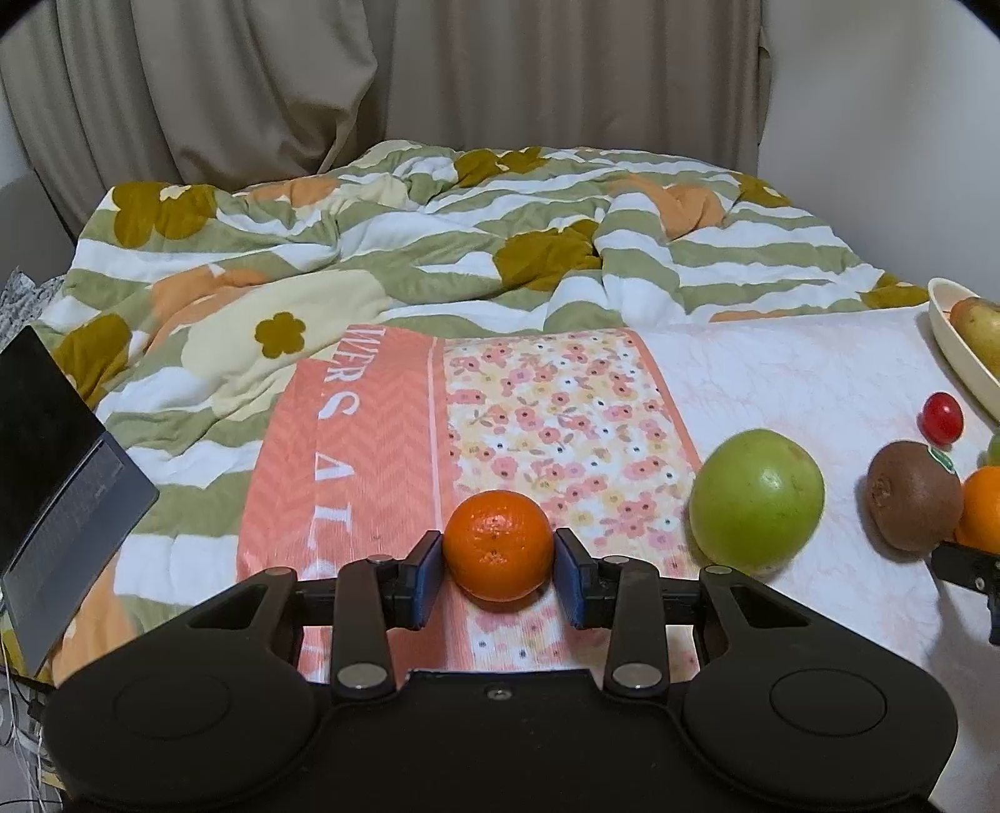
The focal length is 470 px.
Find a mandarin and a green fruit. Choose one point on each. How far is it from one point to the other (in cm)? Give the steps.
Mandarin: pixel (498, 537), depth ≈ 13.6 cm
Green fruit: pixel (755, 509), depth ≈ 13.5 cm
Difference in the image plane ≈ 8.4 cm
Depth difference = 13.6 − 13.5 = 0.1 cm
Distance = √(difference in the image plane² + depth difference²) = √(8.4² + 0.1²) = 8.4 cm
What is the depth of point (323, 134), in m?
0.93
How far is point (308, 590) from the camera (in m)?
0.10
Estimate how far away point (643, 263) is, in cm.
55.7
